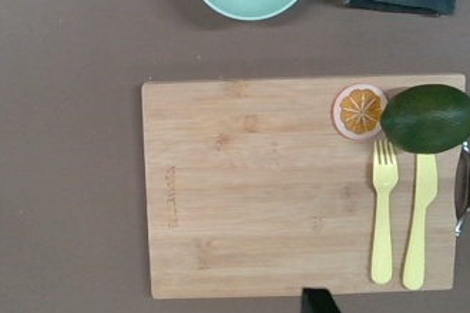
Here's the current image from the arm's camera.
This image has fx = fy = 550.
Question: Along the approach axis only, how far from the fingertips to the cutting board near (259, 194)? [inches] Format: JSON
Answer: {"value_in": 16.1}

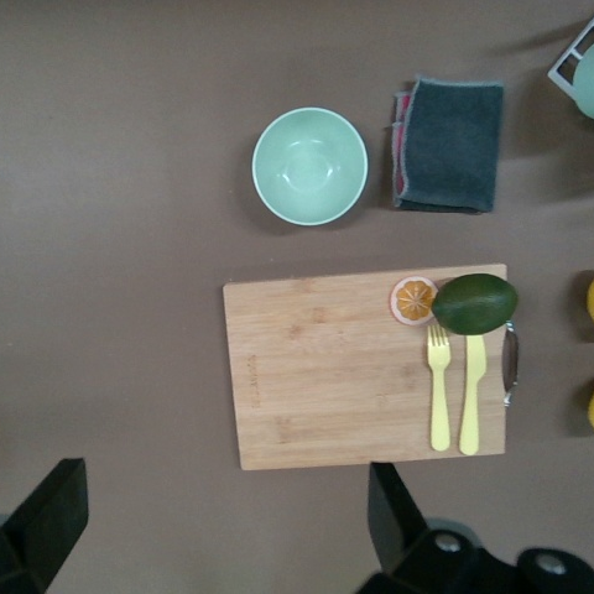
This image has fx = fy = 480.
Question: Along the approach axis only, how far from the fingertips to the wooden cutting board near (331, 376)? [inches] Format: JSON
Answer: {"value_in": 16.1}

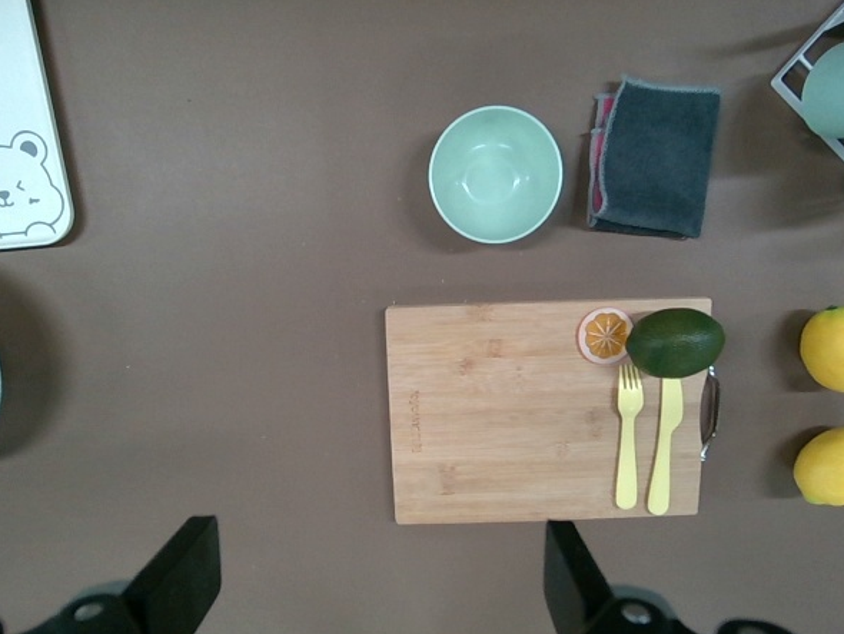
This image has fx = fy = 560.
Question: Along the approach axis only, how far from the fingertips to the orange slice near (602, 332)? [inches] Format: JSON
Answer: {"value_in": 15.6}

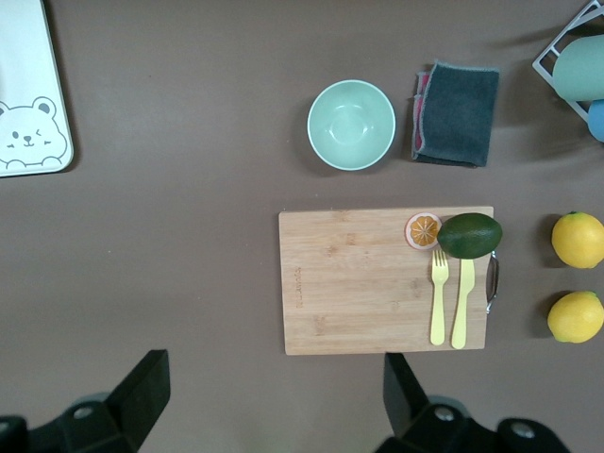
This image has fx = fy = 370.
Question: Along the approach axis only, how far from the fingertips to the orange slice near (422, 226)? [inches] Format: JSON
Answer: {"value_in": 15.6}

